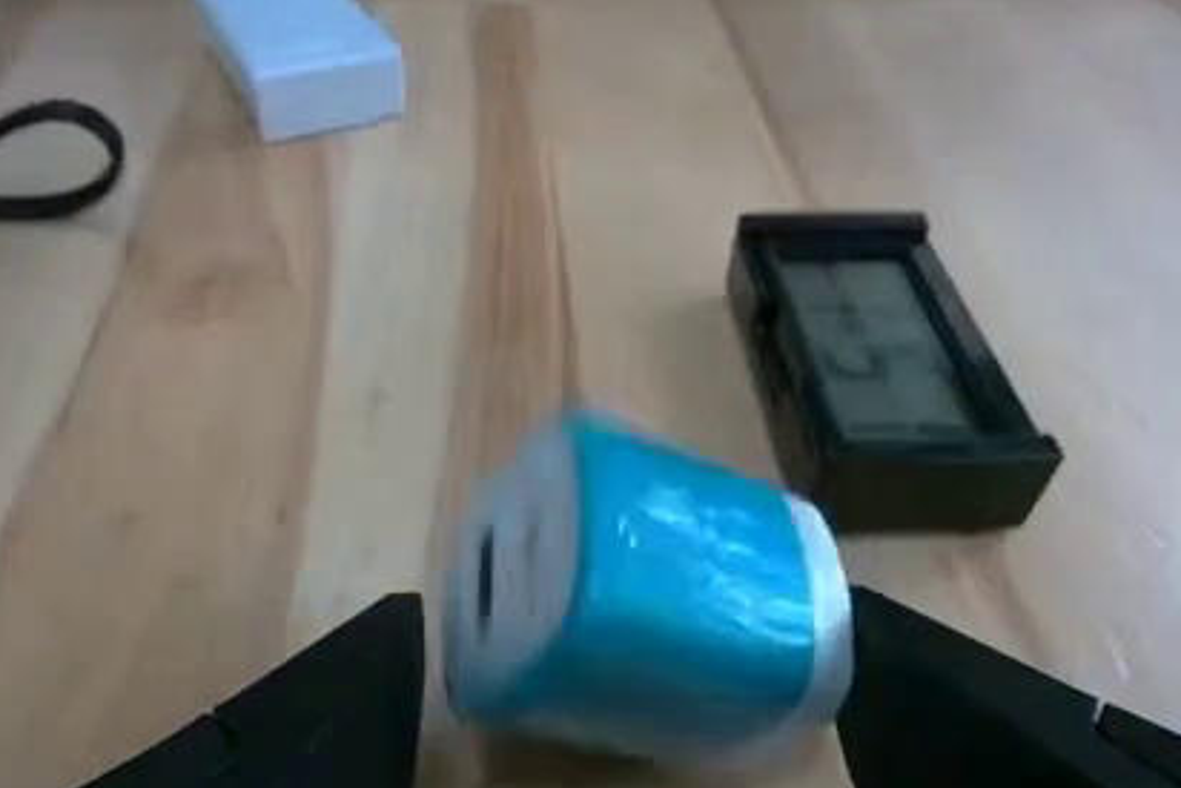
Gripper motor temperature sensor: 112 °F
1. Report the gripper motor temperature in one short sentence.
The gripper motor temperature is 112 °F.
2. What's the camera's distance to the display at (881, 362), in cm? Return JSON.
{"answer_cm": 14.4}
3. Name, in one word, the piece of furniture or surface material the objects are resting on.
Wood
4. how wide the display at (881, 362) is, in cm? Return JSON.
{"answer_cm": 3.7}
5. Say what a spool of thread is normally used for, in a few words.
Sewing or stitching
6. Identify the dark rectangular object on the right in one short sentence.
It is a small black device with a grey LCD-style screen.
